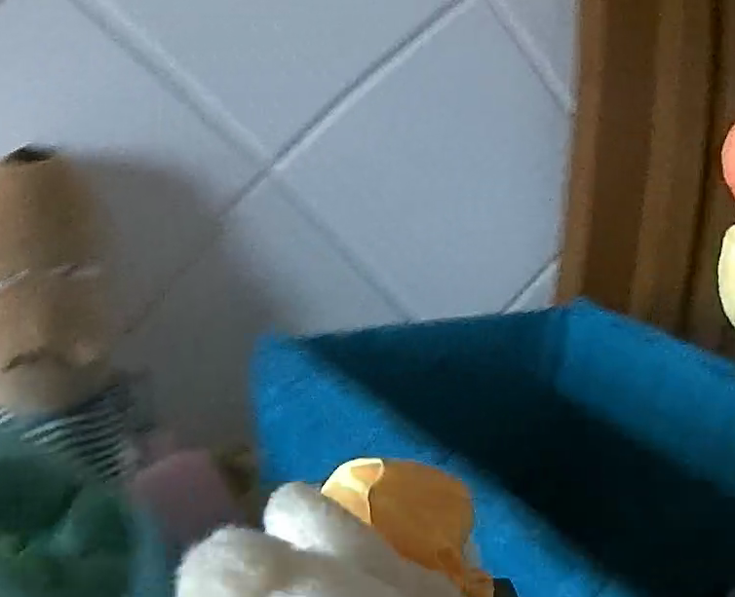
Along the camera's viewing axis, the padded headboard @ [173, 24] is 66.6 cm out.
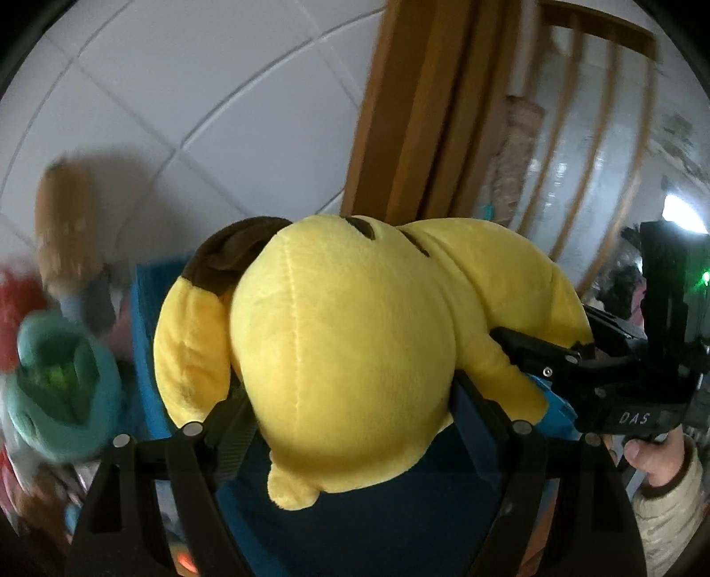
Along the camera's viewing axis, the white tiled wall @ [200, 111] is 42.3 cm out.
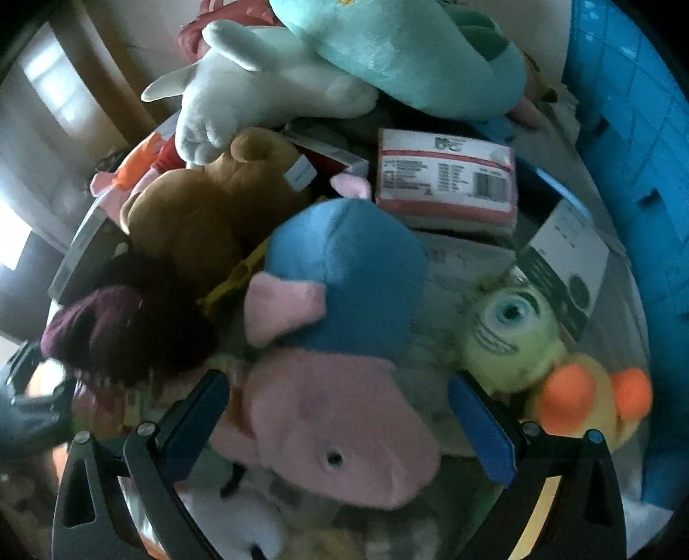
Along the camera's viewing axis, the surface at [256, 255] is 19.8 cm out.
